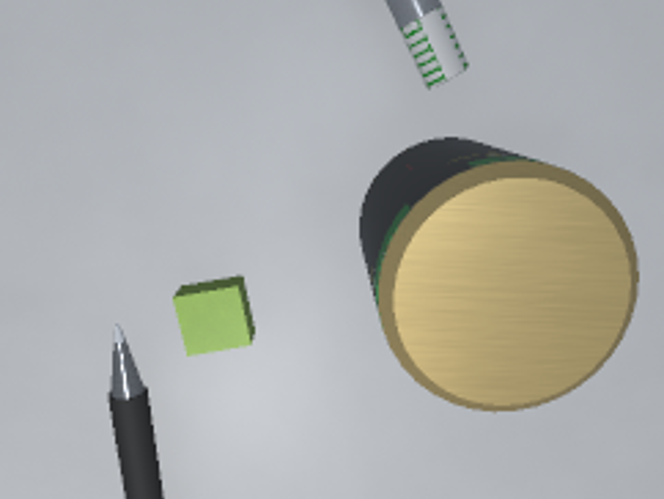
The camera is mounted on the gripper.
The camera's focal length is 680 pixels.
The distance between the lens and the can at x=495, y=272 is 187 millimetres.
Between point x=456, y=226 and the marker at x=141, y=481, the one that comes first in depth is point x=456, y=226.
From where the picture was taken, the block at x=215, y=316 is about 285 millimetres away.
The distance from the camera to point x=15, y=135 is 286 millimetres.
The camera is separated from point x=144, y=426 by 300 millimetres.
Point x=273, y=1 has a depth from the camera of 276 millimetres.
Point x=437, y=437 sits 318 millimetres from the camera.
